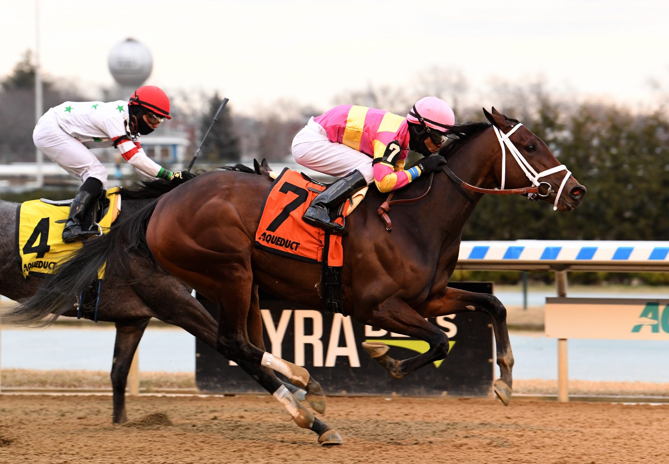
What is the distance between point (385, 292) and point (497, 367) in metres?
6.39

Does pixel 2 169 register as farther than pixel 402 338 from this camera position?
Yes

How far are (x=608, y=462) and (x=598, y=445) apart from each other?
79cm

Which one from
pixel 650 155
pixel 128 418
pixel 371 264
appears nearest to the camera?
pixel 371 264

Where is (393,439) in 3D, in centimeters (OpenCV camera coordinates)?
(36, 125, 951)

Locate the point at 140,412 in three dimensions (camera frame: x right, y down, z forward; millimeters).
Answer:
(-1378, 1285, 11172)

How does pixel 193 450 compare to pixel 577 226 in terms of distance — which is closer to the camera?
pixel 193 450

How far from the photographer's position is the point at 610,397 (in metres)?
12.1

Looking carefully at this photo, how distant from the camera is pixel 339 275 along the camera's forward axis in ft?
28.7

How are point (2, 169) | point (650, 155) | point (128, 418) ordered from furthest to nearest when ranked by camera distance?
point (2, 169) > point (650, 155) > point (128, 418)

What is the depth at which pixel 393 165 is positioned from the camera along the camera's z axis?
895 centimetres

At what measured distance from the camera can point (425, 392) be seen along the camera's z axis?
1209 cm

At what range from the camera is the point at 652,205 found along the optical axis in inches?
1126

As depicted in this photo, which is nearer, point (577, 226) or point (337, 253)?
point (337, 253)

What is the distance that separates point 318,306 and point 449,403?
10.3 feet

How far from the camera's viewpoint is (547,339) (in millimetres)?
20562

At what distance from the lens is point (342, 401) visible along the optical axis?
39.7 ft

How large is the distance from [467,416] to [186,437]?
2.28 meters

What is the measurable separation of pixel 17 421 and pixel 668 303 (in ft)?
15.6

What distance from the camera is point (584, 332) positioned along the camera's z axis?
1176cm

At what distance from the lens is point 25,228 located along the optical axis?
1016 centimetres

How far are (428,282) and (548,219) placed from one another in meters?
20.9

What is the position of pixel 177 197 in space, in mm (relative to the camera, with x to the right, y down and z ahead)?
(-913, -203, 9164)
